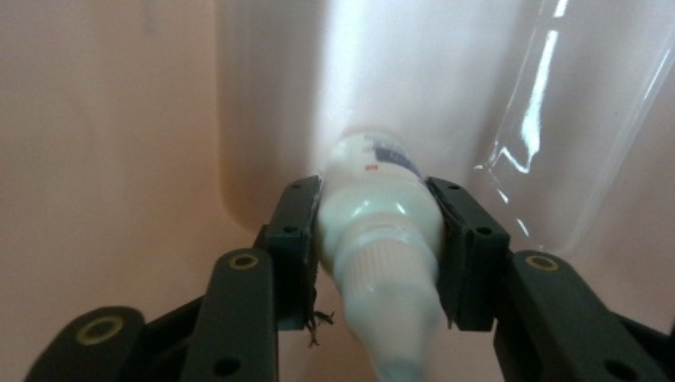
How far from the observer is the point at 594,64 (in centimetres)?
10.6

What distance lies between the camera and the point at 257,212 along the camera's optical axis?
13.9cm

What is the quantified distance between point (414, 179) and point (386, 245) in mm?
24

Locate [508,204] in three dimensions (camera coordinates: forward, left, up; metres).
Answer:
(0.129, -0.064, -0.005)

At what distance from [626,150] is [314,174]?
0.352ft

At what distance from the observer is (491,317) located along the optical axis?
3.07 inches

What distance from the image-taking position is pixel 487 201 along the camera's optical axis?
0.422 ft

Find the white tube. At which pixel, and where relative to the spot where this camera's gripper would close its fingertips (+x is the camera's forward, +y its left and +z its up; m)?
[381,231], offset (-0.041, 0.000, -0.002)

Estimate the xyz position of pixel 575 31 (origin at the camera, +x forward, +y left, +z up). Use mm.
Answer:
(103, -71, 48)

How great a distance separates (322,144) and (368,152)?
0.034 m

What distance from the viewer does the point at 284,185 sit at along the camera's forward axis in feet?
0.437

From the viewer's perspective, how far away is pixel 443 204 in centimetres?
8.9

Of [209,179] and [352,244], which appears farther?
[209,179]

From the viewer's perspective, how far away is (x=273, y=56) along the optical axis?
113mm

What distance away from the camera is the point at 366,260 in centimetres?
6.6

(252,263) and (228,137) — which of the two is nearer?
(252,263)

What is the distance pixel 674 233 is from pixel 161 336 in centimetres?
16.7
